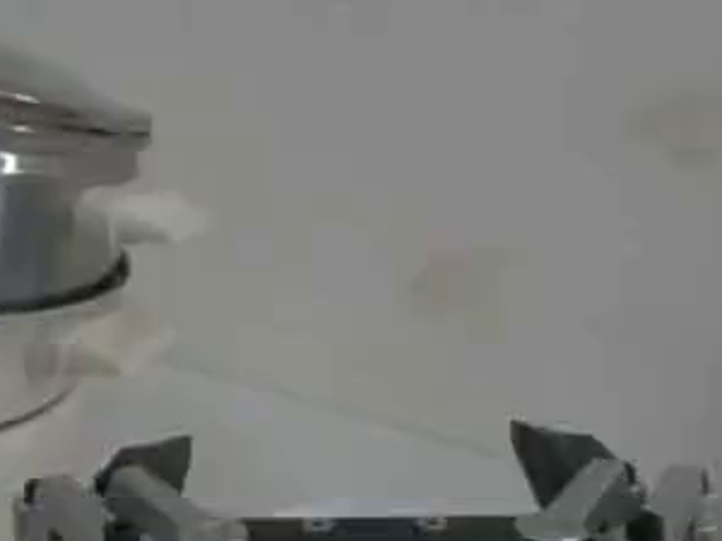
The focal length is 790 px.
<question>Which object has the greater depth, the surface at (518, 381) or the surface at (104, 246)?</question>
<answer>It would be the surface at (518, 381).</answer>
<question>Which of the surface at (653, 152) and the surface at (44, 90) is at the front, depth-wise?</question>
<answer>The surface at (44, 90), by the look of it.</answer>
<question>How far does the surface at (104, 246) sit from the surface at (273, 116)?</question>
<answer>approx 347mm</answer>
<question>Roughly how far is the surface at (653, 152) from the surface at (44, 90) in the actual scene?</question>
<answer>It's about 508mm.</answer>
<question>depth from camera for the surface at (475, 313)</question>
<answer>693mm from the camera.</answer>
